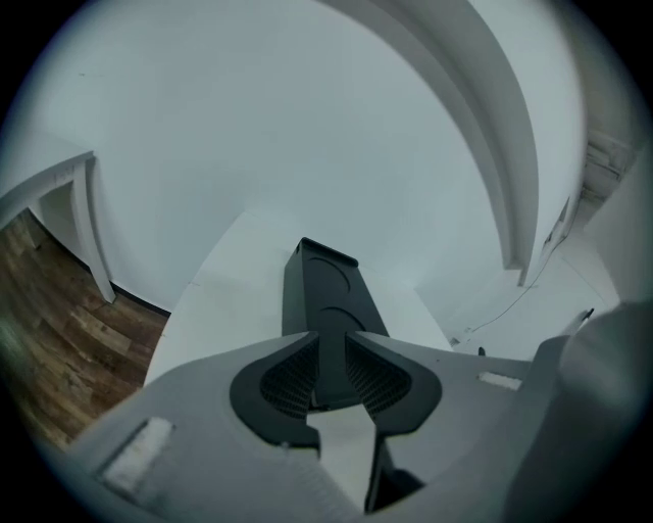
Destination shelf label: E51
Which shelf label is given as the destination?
The destination shelf label is E51.
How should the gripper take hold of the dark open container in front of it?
Gently, by its near edge
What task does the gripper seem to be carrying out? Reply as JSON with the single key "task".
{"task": "grasping or moving a dark container on a white surface"}
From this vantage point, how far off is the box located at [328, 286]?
20cm.
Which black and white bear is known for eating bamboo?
The giant panda
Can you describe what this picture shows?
A fisheye view from a gripper with black ridged fingers shows a dark container on a white surface beside a pale wall, with a wooden floor to the left.
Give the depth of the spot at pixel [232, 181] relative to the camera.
It's about 30cm away.
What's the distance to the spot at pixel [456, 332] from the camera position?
About 139cm from the camera.
